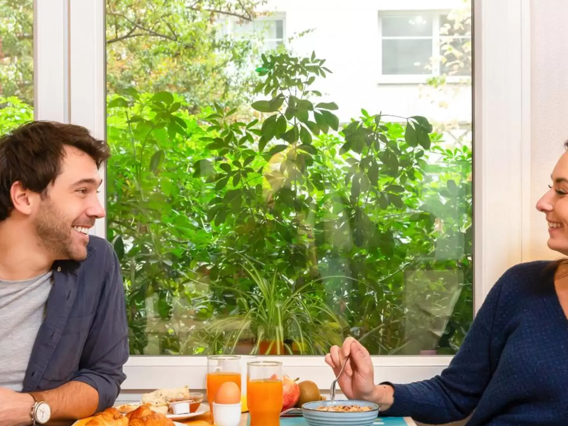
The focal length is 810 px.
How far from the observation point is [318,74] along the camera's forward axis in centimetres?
216

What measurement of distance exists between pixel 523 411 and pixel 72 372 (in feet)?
3.09

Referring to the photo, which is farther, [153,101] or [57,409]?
[153,101]

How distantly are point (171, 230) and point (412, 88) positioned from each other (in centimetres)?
74

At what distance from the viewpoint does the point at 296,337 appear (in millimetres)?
2147

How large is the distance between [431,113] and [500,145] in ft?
0.66

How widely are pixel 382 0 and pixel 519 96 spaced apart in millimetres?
438

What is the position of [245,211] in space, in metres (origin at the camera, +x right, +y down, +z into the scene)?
(-0.10, 0.00, 2.15)

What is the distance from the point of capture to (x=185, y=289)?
2151 millimetres

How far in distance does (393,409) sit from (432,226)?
1.90ft

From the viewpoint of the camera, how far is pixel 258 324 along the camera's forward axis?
7.05 feet

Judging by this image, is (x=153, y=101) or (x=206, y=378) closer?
(x=206, y=378)

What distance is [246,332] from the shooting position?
84.4 inches

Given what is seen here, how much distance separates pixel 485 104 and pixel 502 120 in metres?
0.06

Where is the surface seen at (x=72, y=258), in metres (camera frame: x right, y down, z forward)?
(-0.45, 0.10, 1.72)

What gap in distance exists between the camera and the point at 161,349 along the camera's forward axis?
2144mm

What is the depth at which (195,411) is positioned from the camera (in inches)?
66.7

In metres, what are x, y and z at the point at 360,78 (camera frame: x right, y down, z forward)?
(0.20, -0.35, 2.16)

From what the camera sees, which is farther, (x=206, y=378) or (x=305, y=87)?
(x=305, y=87)

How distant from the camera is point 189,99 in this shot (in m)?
2.16

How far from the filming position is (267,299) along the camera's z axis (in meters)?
2.15
